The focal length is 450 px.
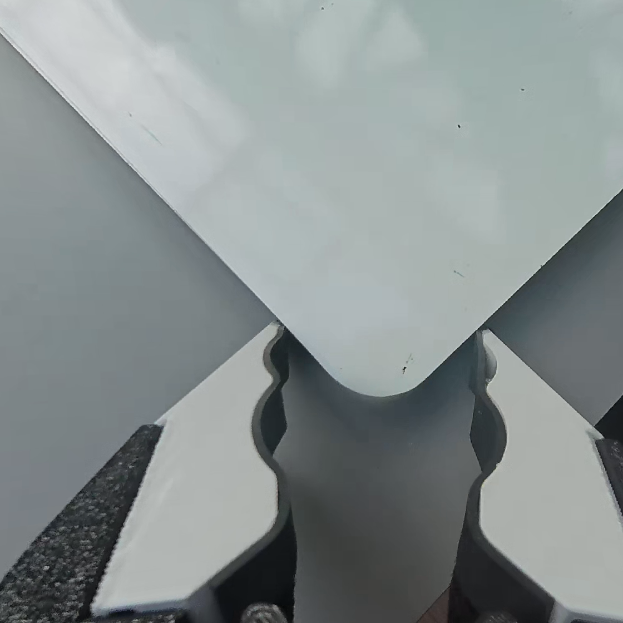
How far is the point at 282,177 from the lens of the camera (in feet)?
0.502

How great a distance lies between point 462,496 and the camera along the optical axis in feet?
0.445

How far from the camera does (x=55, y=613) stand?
0.198 ft

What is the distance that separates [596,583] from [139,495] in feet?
0.244

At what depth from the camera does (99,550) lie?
0.069 m

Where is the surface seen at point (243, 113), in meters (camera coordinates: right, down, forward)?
(-0.019, -0.061, 0.159)

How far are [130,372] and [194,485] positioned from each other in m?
0.090

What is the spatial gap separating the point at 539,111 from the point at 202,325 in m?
0.131

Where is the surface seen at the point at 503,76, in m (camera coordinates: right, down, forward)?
(0.064, -0.075, 0.150)

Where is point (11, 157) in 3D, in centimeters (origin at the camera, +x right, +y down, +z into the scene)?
(-10.0, -5.0, 18.2)

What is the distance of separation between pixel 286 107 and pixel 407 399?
0.102 m

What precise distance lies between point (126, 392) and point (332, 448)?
0.072 meters

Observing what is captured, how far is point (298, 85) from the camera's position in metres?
0.158

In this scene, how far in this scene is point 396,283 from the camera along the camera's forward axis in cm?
14.1

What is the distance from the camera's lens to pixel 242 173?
155mm

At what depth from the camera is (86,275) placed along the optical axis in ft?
0.555

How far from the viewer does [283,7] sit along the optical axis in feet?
0.540
